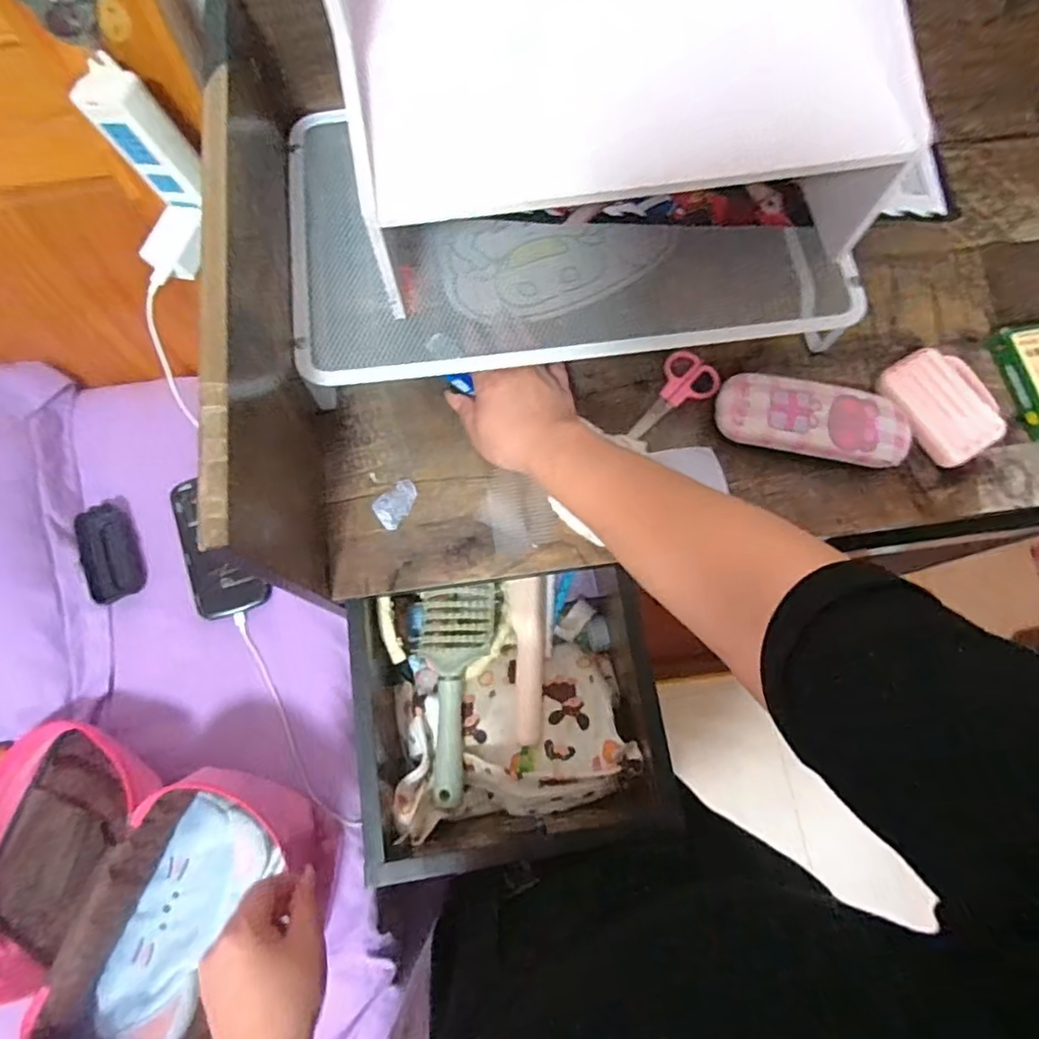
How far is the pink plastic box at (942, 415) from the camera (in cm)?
52.1
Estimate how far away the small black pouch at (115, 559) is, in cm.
67.7
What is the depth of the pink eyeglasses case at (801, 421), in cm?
50.4
